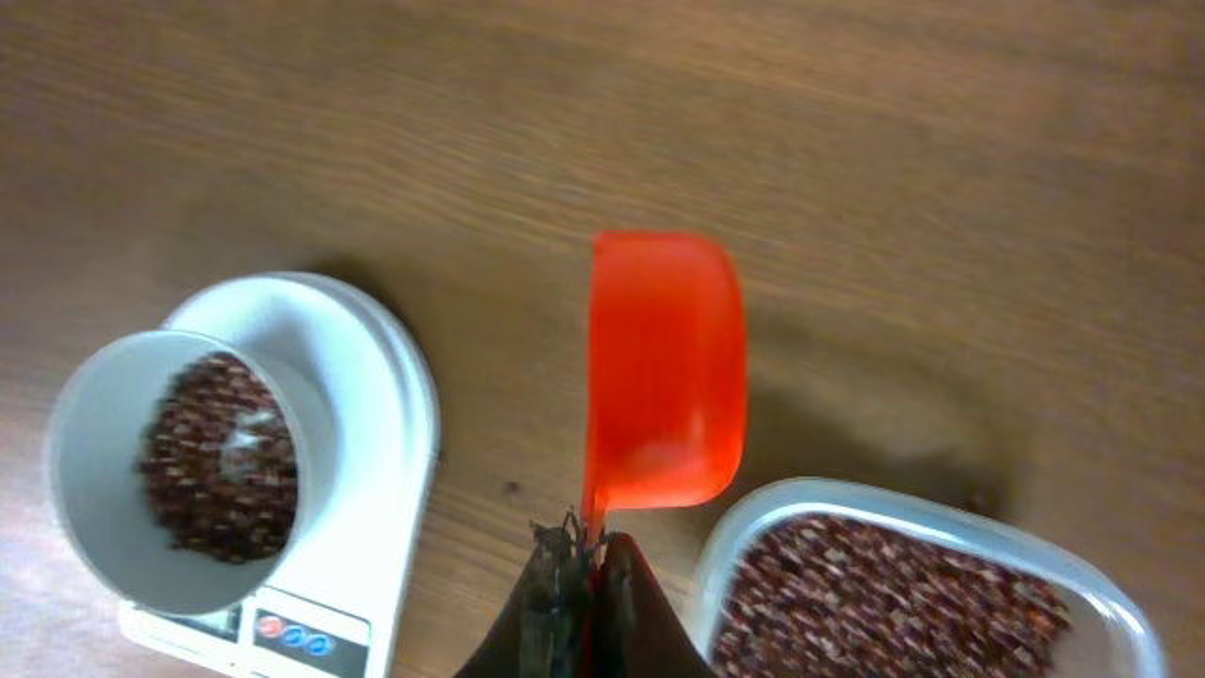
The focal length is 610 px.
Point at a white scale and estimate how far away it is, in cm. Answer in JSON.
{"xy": [311, 628], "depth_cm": 31.5}
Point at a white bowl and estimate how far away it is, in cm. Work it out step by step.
Location: (177, 582)
Edges: (135, 602), (226, 344)
Apparent size = √((226 - 135)² + (602 - 344)²) = 274 px
Physical size ≈ 11.5 cm
Distance from the camera = focal length × physical size / apparent size = 610 × 11.5 / 274 = 25.6 cm
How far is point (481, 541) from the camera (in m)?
0.322
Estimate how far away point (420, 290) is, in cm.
32.4
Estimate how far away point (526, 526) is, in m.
0.318
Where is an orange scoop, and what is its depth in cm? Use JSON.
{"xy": [667, 319], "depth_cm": 10.1}
